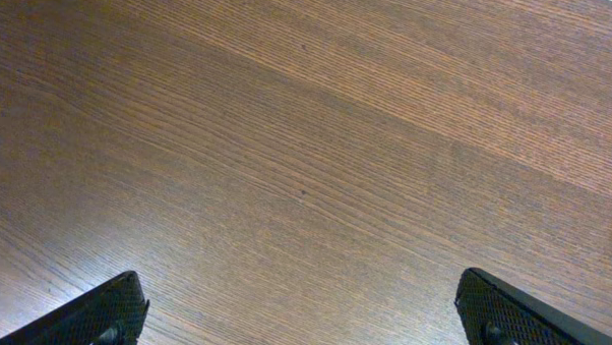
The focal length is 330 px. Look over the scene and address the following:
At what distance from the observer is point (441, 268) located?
28.6cm

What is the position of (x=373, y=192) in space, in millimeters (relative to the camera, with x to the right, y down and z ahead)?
(59, 18, 290)

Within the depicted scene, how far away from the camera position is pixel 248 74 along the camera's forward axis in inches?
11.77

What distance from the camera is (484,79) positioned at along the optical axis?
28.0 centimetres

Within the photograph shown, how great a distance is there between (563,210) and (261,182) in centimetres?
25.9

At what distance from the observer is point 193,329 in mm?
308

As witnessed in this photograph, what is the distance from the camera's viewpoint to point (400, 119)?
11.31 inches

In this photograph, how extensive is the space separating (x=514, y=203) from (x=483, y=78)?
0.358ft

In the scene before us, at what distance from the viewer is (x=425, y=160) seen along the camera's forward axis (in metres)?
0.29

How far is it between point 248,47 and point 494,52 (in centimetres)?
21.4

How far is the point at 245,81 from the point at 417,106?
0.506 ft

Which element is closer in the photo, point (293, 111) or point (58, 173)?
point (293, 111)

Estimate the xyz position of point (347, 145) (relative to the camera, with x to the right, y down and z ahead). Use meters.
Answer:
(0.036, -0.024, 0.292)

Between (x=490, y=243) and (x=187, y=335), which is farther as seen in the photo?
(x=187, y=335)

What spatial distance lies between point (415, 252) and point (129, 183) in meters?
0.27

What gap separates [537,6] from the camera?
0.902ft

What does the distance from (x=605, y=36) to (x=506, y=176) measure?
0.456 ft

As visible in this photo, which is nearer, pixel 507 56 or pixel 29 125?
pixel 507 56

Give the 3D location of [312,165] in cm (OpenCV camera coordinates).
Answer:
(0.6, -0.6, 29.5)

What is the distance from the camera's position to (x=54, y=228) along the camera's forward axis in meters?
0.32

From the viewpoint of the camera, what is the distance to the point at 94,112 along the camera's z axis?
0.31m
